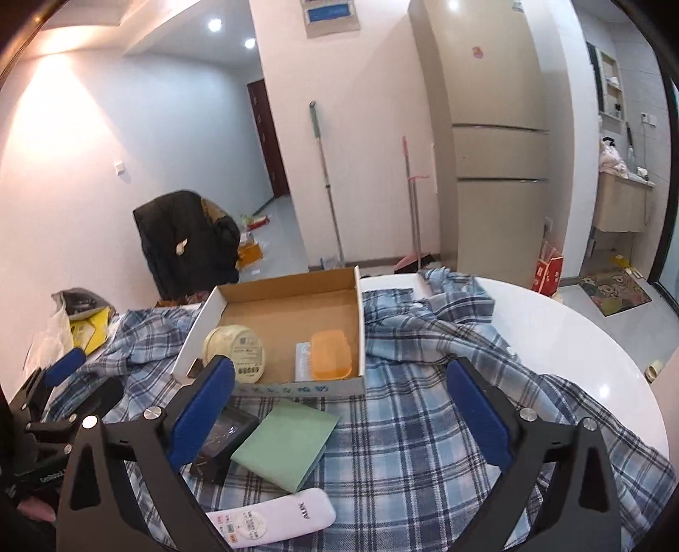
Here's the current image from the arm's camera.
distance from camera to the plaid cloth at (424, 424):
0.21 meters
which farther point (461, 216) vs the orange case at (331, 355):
point (461, 216)
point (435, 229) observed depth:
1.60 meters
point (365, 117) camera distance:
1.29 meters
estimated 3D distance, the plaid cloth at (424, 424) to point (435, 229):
1.58 meters
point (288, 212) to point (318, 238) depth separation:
1.61 meters
